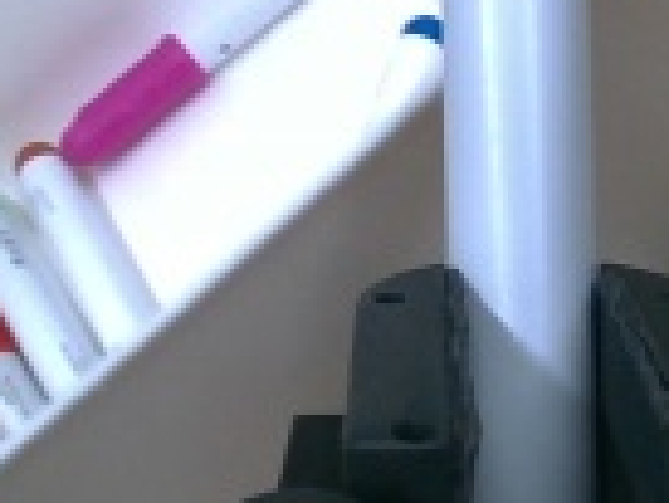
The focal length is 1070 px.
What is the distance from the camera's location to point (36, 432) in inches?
4.98

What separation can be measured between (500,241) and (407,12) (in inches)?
9.03

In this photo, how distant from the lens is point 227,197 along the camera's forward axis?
306mm

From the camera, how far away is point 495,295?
0.301 feet

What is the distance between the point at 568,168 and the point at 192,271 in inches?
8.46

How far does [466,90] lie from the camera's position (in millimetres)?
94

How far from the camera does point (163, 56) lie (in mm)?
313

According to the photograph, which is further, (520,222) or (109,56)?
(109,56)

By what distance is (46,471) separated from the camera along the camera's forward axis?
13.5 cm

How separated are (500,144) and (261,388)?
0.074m

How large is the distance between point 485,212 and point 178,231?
0.722 ft

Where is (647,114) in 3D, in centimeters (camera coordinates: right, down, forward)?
(5.3, -2.3, 17.4)

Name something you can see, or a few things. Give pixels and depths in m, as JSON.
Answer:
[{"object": "peach-capped white marker", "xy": [515, 104], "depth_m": 0.092}]

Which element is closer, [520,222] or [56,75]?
[520,222]

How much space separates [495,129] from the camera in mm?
92

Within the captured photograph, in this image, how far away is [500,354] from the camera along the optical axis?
0.091 metres

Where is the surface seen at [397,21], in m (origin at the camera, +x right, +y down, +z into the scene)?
(0.019, -0.067, 0.310)
